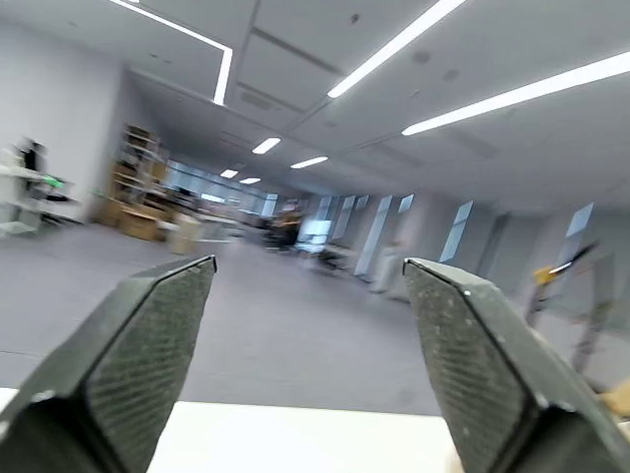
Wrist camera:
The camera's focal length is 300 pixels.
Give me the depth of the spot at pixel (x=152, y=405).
6.3 cm.
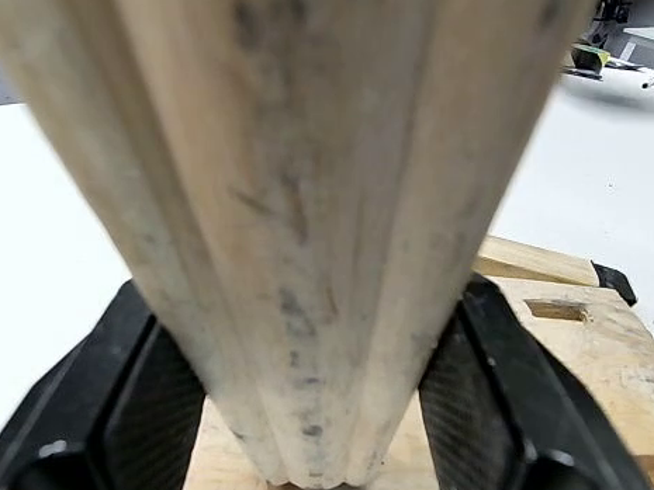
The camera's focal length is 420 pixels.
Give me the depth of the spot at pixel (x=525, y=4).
3.6 cm.
